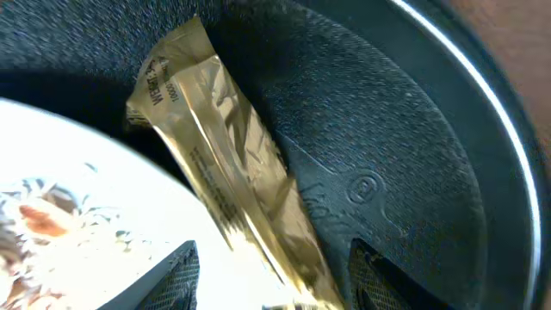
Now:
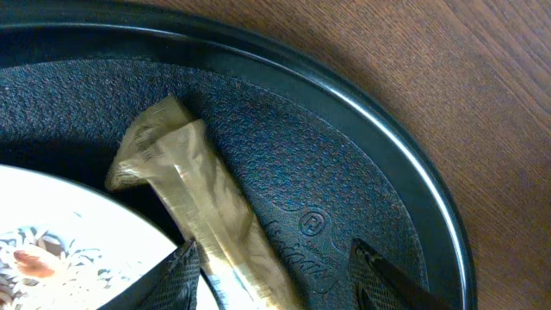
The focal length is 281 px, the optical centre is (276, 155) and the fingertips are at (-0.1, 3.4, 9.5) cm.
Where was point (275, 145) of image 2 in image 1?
[326, 91]
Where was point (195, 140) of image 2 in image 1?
[221, 80]
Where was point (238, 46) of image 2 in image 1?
out of view
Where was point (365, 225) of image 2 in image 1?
[423, 193]
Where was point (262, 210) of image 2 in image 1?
[304, 170]
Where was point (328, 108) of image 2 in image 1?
[398, 40]
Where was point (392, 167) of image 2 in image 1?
[467, 124]
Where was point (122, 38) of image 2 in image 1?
out of view
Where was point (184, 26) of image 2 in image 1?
out of view
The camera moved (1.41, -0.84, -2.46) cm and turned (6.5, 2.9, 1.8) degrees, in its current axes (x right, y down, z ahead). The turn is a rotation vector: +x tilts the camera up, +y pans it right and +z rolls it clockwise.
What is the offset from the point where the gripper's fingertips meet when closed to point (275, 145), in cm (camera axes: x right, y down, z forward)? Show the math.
Same point in image 1: (326, 91)
Lens distortion: small
Corrected for the turn = (326, 91) rotated by (-6.5, -2.9, -1.8) degrees = (309, 123)
Disparity in x = 309 - 275 = 34 px
Pixels from centre = 309 - 276 = 33 px
Depth = (focal length * move right - pixels from centre * move ahead) / disparity = (281 * 1.41 - 33 * (-2.46)) / 34 = (396.21 - (-81.18)) / 34 = 477.39 / 34 = 14.0 cm
Right of the camera = (x - centre x) * depth / focal length = (275 - 276) * 14.0 / 281 = 0.0 cm
Down from the camera = (y - centre y) * depth / focal length = (145 - 155) * 14.0 / 281 = -0.5 cm
Offset = (right, down, depth) - fingertips = (0.0, -0.5, 14.0) - (-0.1, 3.4, 9.5) = (0.1, -3.9, 4.5) cm
Between the fingers? no
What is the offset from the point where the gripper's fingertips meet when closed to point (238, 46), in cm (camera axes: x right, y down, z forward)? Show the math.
Same point in image 1: out of view, so can't triangulate
Depth: about 11.3 cm
Right of the camera = (x - centre x) * depth / focal length = (238 - 276) * 11.3 / 281 = -1.5 cm
Down from the camera = (y - centre y) * depth / focal length = (46 - 155) * 11.3 / 281 = -4.4 cm
Offset = (right, down, depth) - fingertips = (-1.5, -4.4, 11.3) - (-0.1, 3.4, 9.5) = (-1.4, -7.8, 1.8) cm
Between the fingers? no
